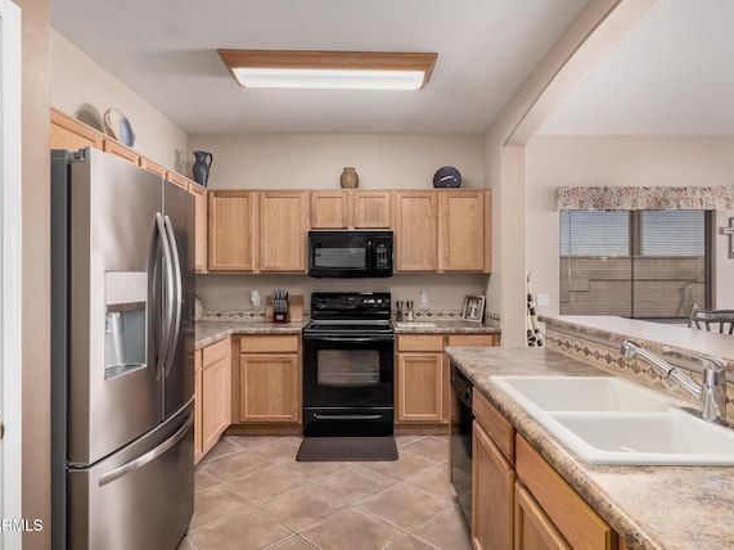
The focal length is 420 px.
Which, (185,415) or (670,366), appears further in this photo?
(185,415)

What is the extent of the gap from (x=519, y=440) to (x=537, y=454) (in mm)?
130

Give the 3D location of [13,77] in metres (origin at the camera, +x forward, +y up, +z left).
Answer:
(1.20, 0.58, 1.03)

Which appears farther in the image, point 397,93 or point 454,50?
point 397,93

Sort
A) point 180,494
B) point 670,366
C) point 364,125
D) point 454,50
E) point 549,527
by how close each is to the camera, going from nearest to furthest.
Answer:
1. point 549,527
2. point 670,366
3. point 180,494
4. point 454,50
5. point 364,125

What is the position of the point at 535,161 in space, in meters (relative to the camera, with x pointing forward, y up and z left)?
(4.33, 1.18, -1.74)

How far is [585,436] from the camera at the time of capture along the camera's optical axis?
4.47ft

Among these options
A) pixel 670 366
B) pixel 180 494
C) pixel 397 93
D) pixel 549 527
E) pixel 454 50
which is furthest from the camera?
pixel 397 93

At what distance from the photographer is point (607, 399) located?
5.50ft

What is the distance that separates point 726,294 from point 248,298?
16.1 ft

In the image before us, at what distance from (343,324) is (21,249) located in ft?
9.03

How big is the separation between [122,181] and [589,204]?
13.6ft

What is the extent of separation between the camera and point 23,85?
1.25 meters

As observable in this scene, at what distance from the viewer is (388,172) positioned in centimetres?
419

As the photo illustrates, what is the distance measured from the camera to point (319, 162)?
4178 mm

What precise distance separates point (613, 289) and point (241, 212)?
3876mm

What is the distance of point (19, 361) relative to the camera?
48.0 inches

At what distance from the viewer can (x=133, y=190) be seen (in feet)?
5.26

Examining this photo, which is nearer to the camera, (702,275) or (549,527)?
(549,527)

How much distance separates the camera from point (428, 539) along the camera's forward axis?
84.6 inches

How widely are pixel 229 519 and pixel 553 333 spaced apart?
2.09m

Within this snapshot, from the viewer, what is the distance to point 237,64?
2571mm

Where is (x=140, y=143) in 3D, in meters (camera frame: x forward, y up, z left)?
(3.24, 1.03, 1.77)
